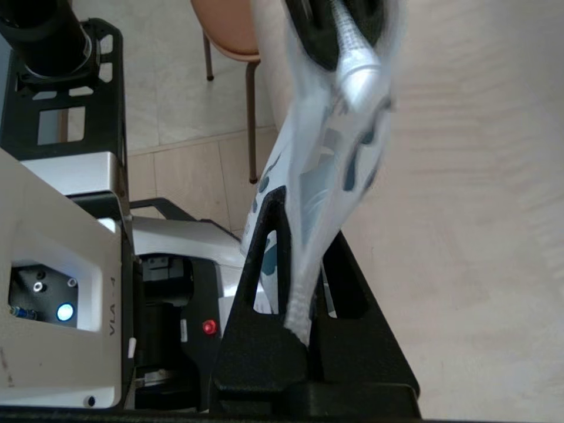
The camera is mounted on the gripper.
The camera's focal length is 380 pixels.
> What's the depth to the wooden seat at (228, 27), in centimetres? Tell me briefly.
73.4 cm, roughly.
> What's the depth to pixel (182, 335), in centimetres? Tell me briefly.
72.1 cm, roughly.
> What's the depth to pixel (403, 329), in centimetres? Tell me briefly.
22.6 cm, roughly.
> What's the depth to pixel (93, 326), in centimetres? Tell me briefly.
34.4 cm, roughly.
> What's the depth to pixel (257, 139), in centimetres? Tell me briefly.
114.8 cm, roughly.
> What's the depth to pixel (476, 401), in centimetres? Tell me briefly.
21.2 cm, roughly.
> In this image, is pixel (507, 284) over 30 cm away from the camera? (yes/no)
No.
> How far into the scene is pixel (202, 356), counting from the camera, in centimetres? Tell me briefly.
The camera is 70.3 cm from pixel (202, 356).
